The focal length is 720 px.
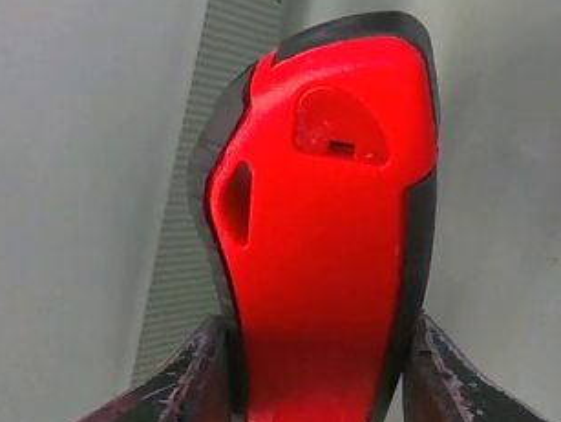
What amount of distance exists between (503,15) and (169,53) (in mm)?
77

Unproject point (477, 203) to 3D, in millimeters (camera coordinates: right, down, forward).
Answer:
(45, -2, 162)

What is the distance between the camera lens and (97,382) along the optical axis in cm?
14.4

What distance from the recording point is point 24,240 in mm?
122

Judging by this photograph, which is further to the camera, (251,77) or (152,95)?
(152,95)

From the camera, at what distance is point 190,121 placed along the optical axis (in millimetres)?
144

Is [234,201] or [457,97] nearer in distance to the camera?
[234,201]

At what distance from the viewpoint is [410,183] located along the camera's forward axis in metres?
0.108

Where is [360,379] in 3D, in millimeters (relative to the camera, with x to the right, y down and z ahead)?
(15, 31, 130)

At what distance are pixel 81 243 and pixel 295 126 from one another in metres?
0.048

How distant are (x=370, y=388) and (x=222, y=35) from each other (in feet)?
0.308

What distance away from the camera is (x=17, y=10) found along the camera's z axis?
0.360ft

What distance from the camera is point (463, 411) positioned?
9.2cm

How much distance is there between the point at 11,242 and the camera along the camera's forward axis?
12.0cm

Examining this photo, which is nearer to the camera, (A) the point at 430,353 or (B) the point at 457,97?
(A) the point at 430,353

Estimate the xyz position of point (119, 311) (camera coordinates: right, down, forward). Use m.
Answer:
(-0.031, 0.020, 0.142)

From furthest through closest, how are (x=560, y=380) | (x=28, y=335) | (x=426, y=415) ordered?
(x=560, y=380)
(x=28, y=335)
(x=426, y=415)

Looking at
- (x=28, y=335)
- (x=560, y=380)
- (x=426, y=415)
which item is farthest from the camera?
(x=560, y=380)

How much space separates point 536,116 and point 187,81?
7.5 centimetres

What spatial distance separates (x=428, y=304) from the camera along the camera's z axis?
0.169 m

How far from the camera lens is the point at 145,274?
0.475ft

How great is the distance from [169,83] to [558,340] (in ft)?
0.316
